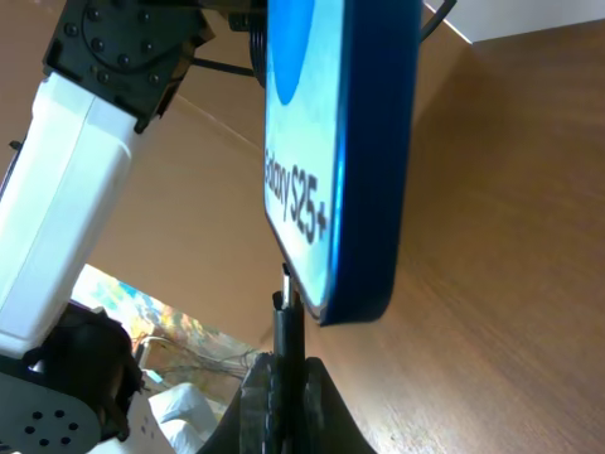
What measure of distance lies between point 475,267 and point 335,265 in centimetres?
50.5

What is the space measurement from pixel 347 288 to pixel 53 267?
258 millimetres

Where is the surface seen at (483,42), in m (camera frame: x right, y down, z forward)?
(0.345, -0.353, 0.779)

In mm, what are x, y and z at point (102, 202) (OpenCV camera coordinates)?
(-120, -15, 242)

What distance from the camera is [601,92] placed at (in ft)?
1.56

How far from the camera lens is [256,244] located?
2.827 feet

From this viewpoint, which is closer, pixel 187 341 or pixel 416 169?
pixel 416 169

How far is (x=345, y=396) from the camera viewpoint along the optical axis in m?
0.58

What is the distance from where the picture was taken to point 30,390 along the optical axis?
0.26 metres

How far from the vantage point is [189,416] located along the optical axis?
1599mm

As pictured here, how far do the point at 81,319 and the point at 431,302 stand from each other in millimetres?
407

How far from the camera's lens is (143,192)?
31.47 inches

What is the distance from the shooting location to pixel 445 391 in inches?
17.53

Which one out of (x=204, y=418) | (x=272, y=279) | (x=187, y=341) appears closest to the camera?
(x=272, y=279)

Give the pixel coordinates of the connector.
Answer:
(284, 314)

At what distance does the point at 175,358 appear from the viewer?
2.36 metres

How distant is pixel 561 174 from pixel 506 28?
0.37 metres

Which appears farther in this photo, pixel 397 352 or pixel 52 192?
pixel 397 352
